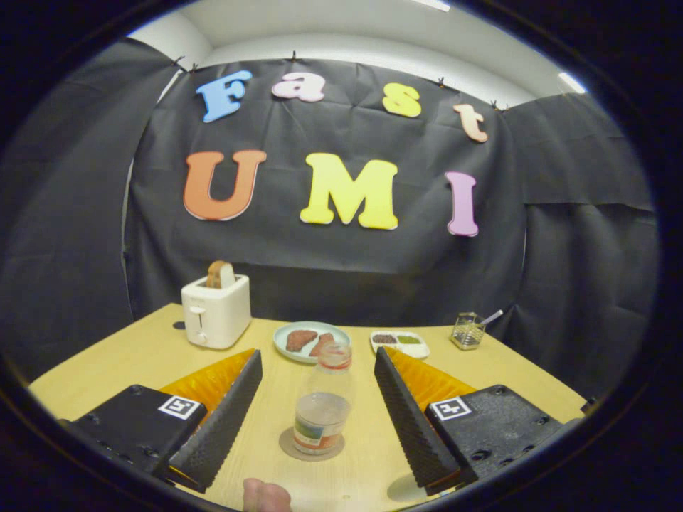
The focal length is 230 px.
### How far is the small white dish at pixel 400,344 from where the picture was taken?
Approximately 556 mm

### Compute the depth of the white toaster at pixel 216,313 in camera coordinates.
Approximately 423 mm

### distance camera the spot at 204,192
Approximately 698 mm

